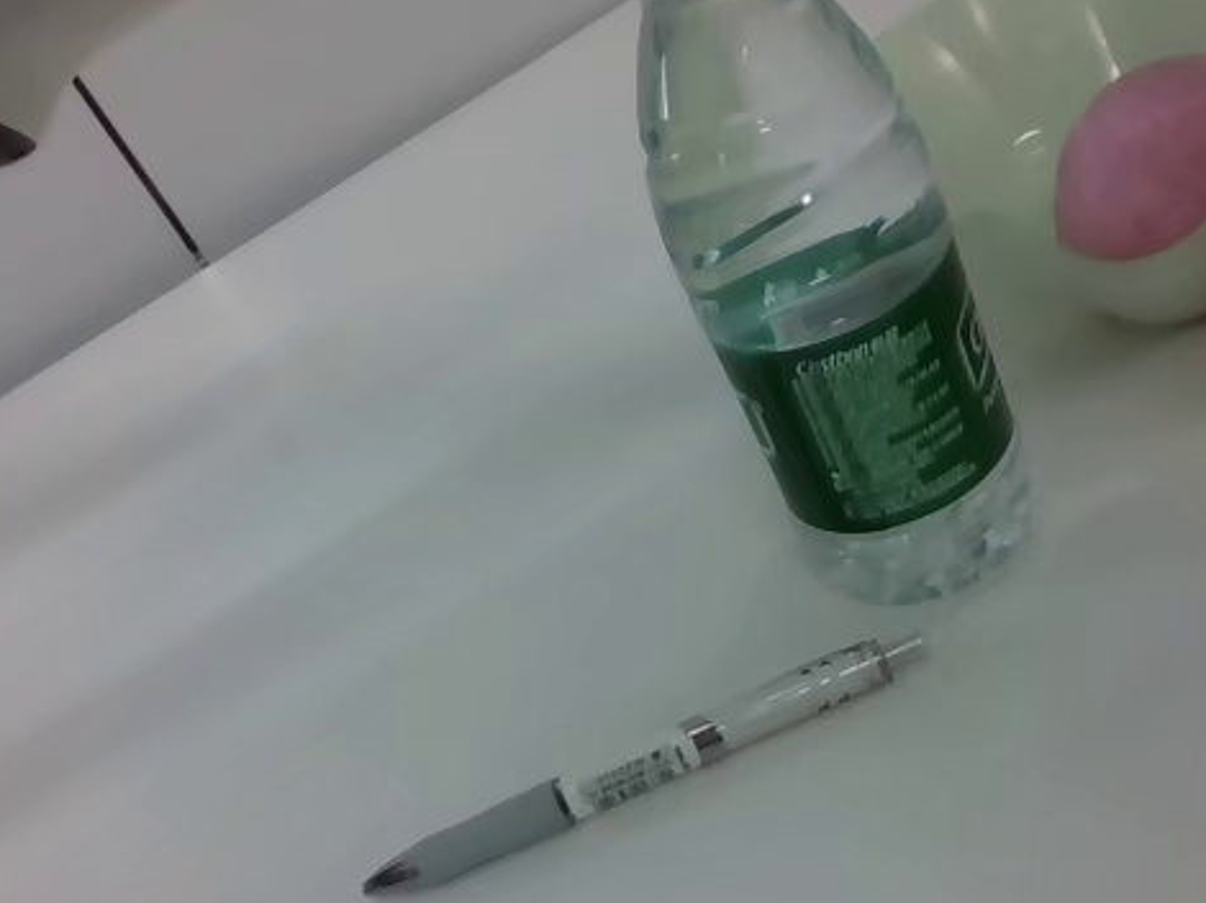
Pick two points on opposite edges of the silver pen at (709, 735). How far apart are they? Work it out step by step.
True size ≈ 14.9 cm
Opposite edges: (363, 892), (922, 640)
Apparent size = sqrt((922 - 363)^2 + (892 - 640)^2) = 613 px
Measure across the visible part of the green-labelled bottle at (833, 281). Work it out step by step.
True size ≈ 5.7 cm
Opposite edges: (702, 324), (953, 243)
Apparent size = sqrt((953 - 702)^2 + (324 - 243)^2) = 264 px
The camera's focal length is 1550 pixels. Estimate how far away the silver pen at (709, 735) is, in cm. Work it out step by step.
Distance from the camera = focal length * true size / apparent size = 1550 * 14.9 / 613 = 37.7 cm
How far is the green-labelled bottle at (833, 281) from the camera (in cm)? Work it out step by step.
Distance from the camera = focal length * true size / apparent size = 1550 * 5.7 / 264 = 33.5 cm
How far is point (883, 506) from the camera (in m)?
0.360
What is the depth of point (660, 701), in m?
0.397
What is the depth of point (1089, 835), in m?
0.314
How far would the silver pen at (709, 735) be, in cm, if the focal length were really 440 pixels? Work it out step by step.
Distance from the camera = focal length * true size / apparent size = 440 * 14.9 / 613 = 10.7 cm
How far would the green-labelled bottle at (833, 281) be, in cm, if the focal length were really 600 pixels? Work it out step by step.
Distance from the camera = focal length * true size / apparent size = 600 * 5.7 / 264 = 13.0 cm
